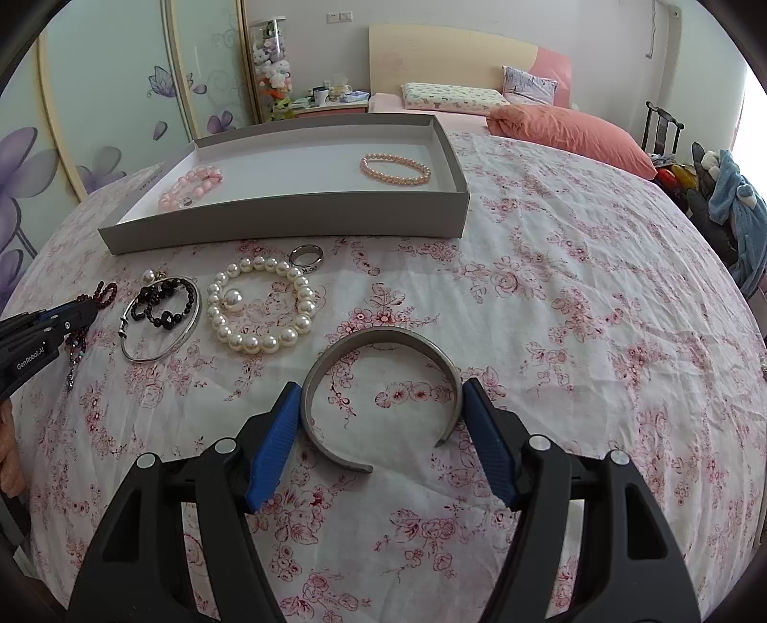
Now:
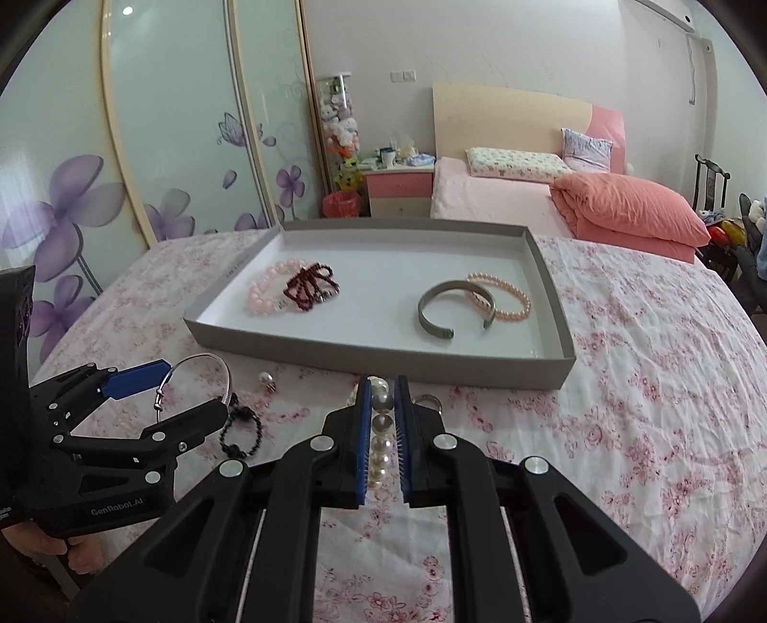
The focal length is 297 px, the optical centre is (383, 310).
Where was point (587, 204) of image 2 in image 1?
[522, 130]
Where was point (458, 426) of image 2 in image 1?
[340, 269]
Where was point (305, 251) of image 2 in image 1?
[218, 161]
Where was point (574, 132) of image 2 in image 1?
[516, 70]
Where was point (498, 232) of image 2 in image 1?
[404, 122]
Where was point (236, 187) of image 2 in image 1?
[166, 137]
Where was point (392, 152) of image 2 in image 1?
[325, 90]
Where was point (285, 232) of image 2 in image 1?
[199, 148]
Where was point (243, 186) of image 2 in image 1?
[173, 135]
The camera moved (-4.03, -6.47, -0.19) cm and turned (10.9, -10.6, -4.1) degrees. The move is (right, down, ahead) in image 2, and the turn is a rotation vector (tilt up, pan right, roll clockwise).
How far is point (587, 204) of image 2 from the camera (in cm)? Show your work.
In image 1: (522, 130)
Lens distortion: too large to triangulate
Depth ≈ 82.0 cm
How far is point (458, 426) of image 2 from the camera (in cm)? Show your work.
In image 1: (340, 269)
Lens distortion: too large to triangulate
Depth ≈ 17.5 cm
